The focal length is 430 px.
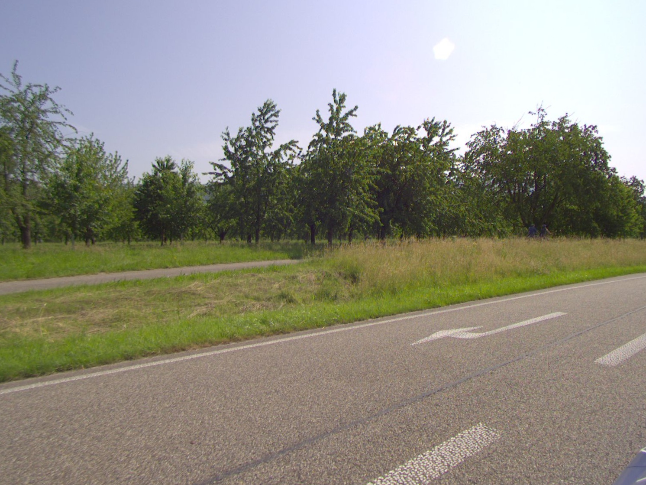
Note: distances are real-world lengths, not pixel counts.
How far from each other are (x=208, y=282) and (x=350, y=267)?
182 inches

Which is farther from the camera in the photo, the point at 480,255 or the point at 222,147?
the point at 222,147

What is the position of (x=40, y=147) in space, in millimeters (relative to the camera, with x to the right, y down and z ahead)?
(-16715, -5409, 24824)

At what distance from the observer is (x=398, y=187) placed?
1084 inches

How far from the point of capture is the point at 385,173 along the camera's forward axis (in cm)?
2716

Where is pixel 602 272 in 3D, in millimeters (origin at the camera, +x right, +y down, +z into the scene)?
(12426, 1279, 19609)

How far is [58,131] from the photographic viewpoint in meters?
24.7

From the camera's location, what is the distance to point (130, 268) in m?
14.1

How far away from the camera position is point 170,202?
80.2ft

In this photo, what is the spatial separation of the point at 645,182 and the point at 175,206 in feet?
225

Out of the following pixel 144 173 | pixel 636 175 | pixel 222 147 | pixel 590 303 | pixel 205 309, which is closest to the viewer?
pixel 205 309

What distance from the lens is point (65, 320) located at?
7.54m

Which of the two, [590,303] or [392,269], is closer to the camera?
[590,303]

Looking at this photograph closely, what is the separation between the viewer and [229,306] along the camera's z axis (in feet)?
31.0

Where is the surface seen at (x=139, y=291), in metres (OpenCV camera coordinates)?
(-4.27, 1.08, 9.87)

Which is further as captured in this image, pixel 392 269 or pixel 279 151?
pixel 279 151

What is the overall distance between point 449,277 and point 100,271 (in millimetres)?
11254

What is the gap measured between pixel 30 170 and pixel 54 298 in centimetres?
1834

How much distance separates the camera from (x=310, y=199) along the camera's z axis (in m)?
23.8

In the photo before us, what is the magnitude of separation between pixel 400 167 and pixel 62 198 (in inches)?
816

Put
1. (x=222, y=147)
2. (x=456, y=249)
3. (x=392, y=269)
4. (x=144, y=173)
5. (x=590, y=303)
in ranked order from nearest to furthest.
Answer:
(x=590, y=303) → (x=392, y=269) → (x=456, y=249) → (x=222, y=147) → (x=144, y=173)

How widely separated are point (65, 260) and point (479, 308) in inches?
522

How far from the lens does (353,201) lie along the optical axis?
24.2 metres
